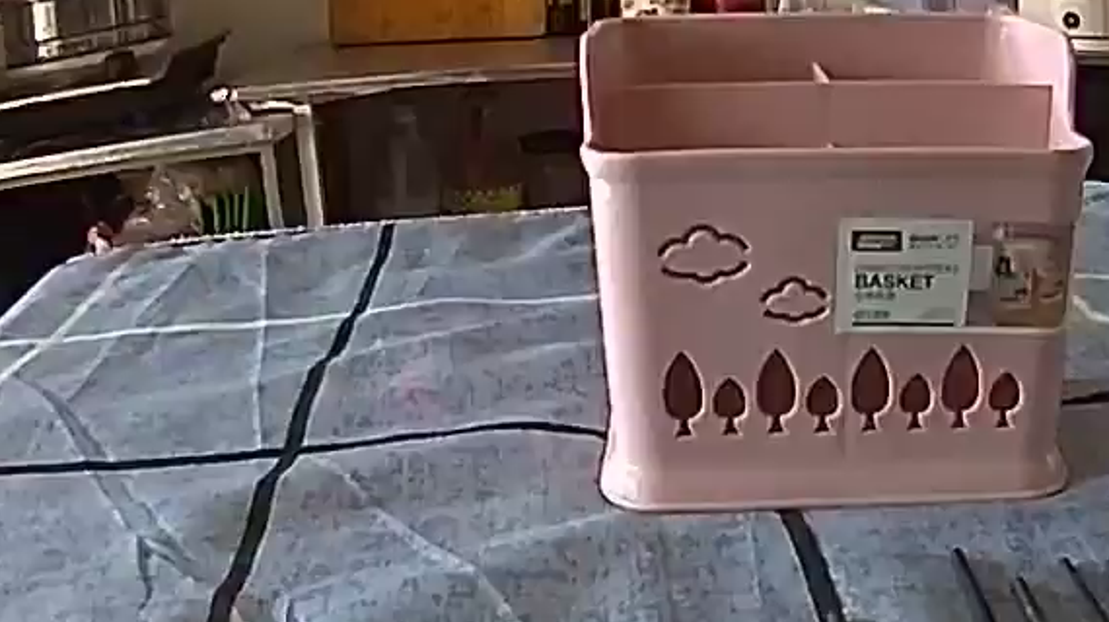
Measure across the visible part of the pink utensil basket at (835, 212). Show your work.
True span ≈ 13.8 cm
Opposite edges: (599, 266), (1071, 253)
Apparent span = √((1071 − 599)² + (266 − 253)²) = 472 px
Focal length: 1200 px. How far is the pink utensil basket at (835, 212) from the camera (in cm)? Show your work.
Depth = focal length × true span / apparent span = 1200 × 13.8 / 472 = 35.1 cm
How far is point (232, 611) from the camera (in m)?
0.313
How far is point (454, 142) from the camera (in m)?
1.593
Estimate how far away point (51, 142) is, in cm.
121.7
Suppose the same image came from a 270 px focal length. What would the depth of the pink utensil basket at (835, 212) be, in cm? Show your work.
Depth = focal length × true span / apparent span = 270 × 13.8 / 472 = 7.9 cm
